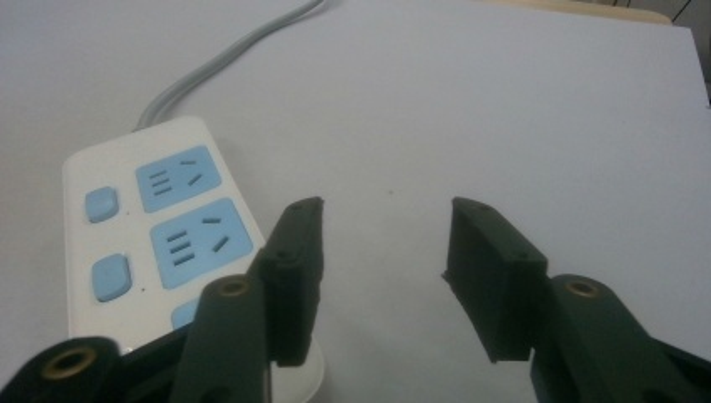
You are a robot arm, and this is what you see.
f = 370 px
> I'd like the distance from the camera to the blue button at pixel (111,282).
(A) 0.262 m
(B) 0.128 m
B
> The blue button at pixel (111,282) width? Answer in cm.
1.3 cm
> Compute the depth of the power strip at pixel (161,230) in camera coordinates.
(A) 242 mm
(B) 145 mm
B
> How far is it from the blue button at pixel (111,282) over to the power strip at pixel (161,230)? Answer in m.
0.026 m
